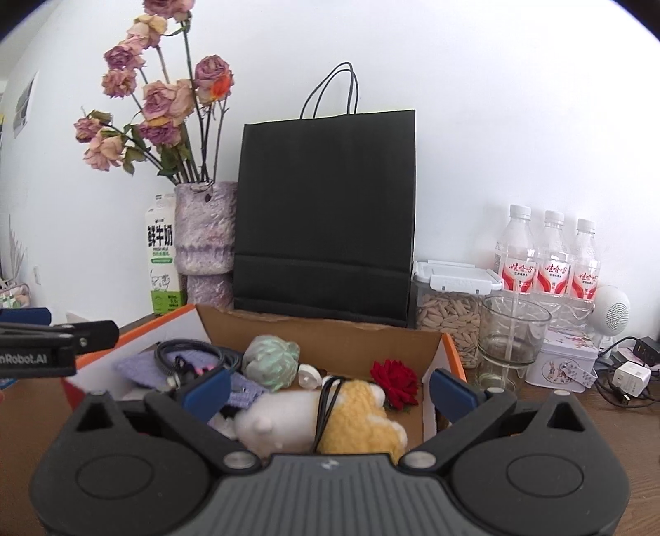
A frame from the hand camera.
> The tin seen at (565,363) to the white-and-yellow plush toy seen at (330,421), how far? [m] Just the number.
0.317
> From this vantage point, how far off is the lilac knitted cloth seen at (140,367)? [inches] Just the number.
9.3
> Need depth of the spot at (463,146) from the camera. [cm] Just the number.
39.8
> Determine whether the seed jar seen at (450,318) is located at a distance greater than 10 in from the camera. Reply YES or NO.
YES
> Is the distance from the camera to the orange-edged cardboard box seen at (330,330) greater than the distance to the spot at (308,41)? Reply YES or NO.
NO
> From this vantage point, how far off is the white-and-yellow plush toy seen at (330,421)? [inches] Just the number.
8.0
